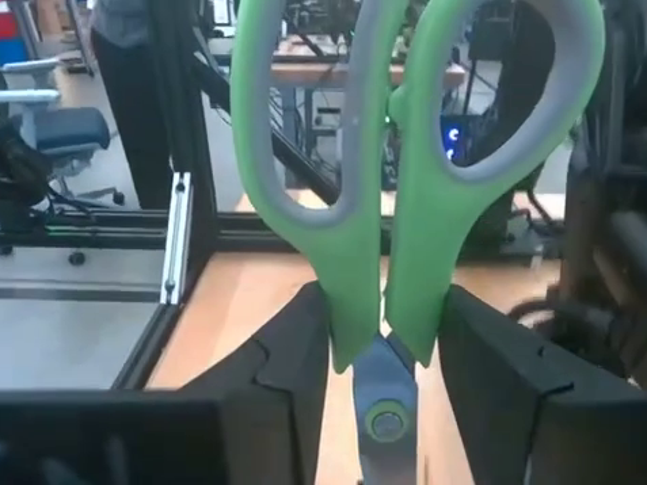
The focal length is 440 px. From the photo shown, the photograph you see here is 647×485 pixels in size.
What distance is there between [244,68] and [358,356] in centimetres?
6.9

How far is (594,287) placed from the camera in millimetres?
235

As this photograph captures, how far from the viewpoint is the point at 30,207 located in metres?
0.551

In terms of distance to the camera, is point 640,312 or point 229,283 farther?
point 229,283

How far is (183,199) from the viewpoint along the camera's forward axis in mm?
507

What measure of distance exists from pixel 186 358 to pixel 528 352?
401 mm

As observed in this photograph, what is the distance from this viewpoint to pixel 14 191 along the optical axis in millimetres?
528

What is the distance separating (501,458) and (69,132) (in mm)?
1844

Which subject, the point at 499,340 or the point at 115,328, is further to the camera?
the point at 115,328

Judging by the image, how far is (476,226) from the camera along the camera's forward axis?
1.802ft

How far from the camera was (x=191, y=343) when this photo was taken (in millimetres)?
444

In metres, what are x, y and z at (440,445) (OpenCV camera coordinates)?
(0.093, 0.161, 0.344)

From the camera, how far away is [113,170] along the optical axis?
6.666 feet

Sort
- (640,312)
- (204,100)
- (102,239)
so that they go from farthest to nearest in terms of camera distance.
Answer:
(102,239), (204,100), (640,312)

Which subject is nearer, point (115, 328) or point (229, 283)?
point (229, 283)

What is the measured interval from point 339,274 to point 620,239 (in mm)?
165

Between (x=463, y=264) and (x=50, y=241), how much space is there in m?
0.534

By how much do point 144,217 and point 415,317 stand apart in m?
0.544

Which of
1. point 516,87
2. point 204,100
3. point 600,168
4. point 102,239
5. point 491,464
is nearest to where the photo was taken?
point 491,464

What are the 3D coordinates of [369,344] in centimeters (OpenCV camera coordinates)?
(1.1, 2.4, 10.2)

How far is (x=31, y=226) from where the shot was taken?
56.6 centimetres

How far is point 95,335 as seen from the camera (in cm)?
160.0

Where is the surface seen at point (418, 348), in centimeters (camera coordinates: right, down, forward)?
(2.2, 2.5, 10.1)
